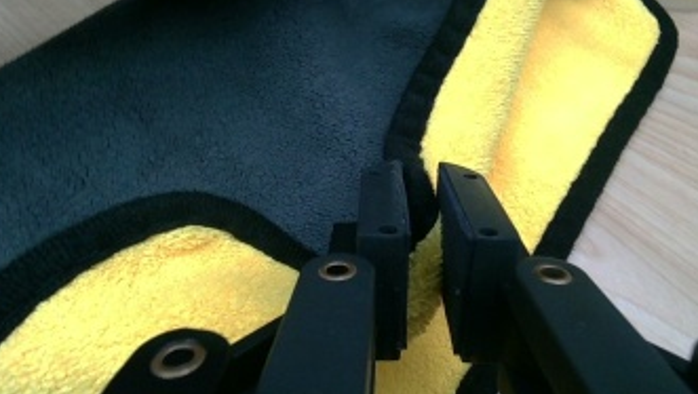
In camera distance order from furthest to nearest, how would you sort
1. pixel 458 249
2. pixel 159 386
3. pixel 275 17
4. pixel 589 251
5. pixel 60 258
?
1. pixel 275 17
2. pixel 589 251
3. pixel 60 258
4. pixel 458 249
5. pixel 159 386

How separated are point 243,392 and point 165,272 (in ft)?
0.192

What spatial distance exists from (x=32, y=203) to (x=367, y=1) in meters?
0.135

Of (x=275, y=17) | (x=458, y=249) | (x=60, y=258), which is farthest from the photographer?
(x=275, y=17)

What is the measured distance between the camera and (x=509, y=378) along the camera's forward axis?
72 mm

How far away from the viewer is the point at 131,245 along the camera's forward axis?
4.71 inches

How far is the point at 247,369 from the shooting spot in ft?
0.210

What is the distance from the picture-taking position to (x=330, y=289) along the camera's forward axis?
68mm

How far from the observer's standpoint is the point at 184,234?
0.123 metres

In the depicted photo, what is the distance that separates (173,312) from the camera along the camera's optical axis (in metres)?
0.102

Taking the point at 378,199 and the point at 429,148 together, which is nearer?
the point at 378,199

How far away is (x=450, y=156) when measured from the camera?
0.122 meters

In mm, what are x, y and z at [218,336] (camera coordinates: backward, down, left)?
(-63, 19, 17)

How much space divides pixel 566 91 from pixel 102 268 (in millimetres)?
165

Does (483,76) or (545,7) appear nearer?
(483,76)

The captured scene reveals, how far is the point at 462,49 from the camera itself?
0.143m

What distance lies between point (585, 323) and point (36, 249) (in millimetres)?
116

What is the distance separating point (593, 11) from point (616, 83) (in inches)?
1.72

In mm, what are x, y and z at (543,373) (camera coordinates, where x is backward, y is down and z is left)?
(-63, 25, -27)

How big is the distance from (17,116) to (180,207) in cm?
6.7

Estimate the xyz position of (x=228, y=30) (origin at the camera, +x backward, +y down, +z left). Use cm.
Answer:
(-17.9, -6.5, 4.6)

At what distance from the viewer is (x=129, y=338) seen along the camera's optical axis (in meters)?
0.098

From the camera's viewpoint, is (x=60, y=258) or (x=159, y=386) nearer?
(x=159, y=386)
